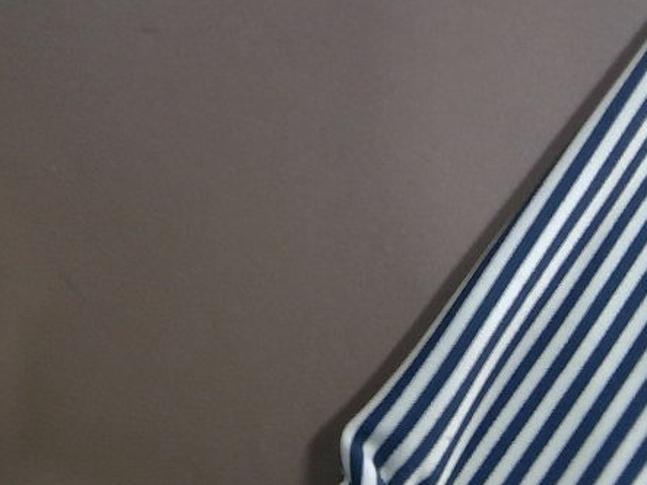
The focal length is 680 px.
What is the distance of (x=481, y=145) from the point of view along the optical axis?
0.170 meters

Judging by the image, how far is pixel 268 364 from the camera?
0.168 meters

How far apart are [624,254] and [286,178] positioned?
0.281ft

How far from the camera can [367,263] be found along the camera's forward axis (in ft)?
0.554

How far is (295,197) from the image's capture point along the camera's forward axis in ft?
0.559

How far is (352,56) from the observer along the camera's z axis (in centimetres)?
17.3

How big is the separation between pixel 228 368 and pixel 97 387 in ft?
0.106

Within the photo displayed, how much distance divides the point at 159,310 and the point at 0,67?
2.97 inches

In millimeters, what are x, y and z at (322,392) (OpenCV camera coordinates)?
(0, 36, 167)

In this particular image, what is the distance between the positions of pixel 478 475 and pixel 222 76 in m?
0.117

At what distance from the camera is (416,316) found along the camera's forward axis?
0.549 ft

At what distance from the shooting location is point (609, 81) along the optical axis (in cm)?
17.1

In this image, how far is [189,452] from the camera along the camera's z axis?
16.7cm

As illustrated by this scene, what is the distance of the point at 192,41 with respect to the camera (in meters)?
0.174

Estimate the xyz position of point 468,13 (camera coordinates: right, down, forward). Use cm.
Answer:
(3.8, -5.9, 17.3)

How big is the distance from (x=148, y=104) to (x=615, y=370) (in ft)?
0.437

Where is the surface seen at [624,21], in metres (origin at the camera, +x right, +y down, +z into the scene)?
(0.078, -0.057, 0.172)

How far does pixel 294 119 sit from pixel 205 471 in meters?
0.089
